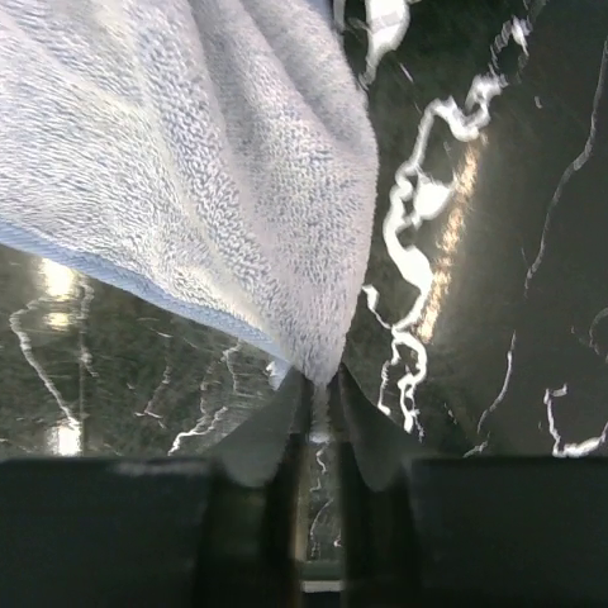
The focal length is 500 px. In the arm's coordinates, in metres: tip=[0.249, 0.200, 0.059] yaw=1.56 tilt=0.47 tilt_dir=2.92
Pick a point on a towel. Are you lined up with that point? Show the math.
Towel: pixel (172, 148)
Spot straight below the gripper: (306, 305)
Gap right in the picture ≈ -0.039 m
Gap up in the picture ≈ 0.064 m
Picture right, in the arm's axes = (cos(yaw), sin(yaw)) = (cos(1.56), sin(1.56)) = (0.011, 1.000)
Picture up, in the arm's axes = (-sin(yaw), cos(yaw)) = (-1.000, 0.011)
Move = gap right × picture right + gap up × picture up = -0.039 × (0.011, 1.000) + 0.064 × (-1.000, 0.011) = (-0.064, -0.038) m
Goal = tip + move = (0.249, 0.200) + (-0.064, -0.038) = (0.185, 0.162) m
Length of the move = √((-0.064)² + (-0.038)²) = 0.074 m
Lined up (within 0.02 m)? 0.074 ≥ 0.02, so no
